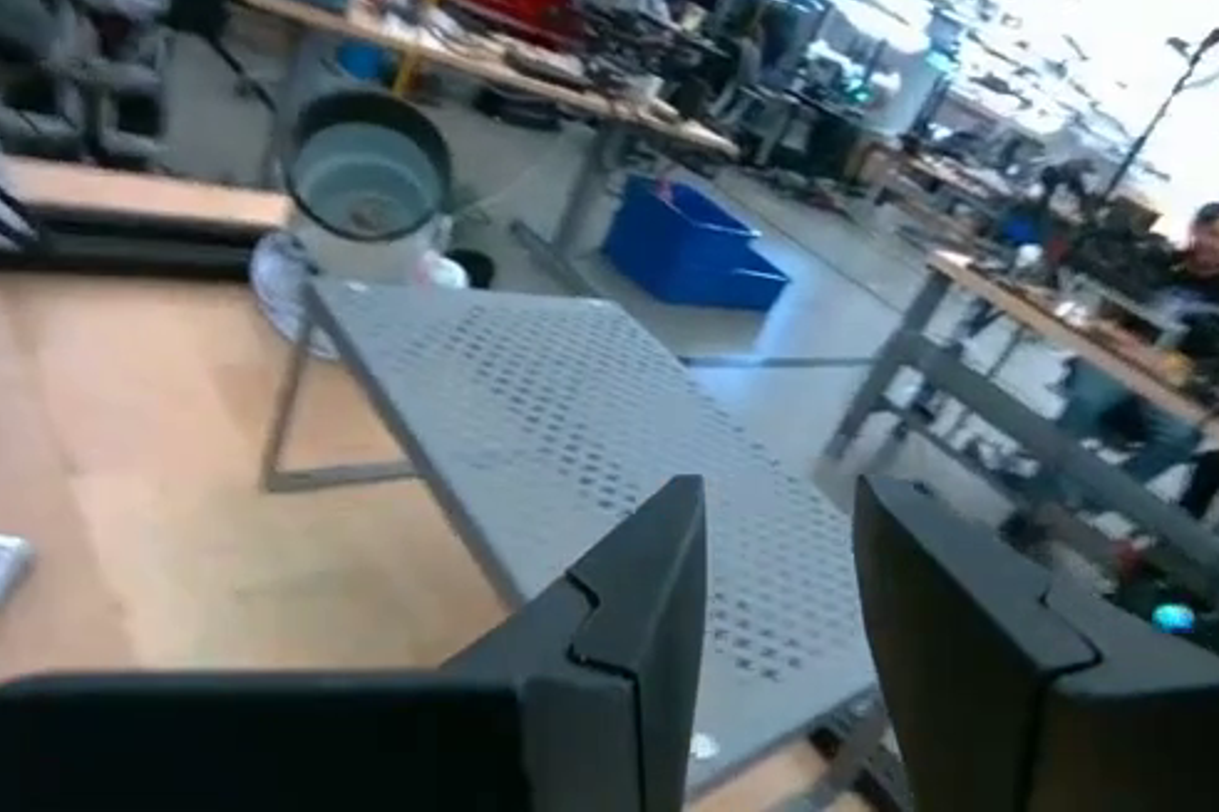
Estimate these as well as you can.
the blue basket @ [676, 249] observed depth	10.8 ft
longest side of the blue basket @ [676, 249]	2.8 ft
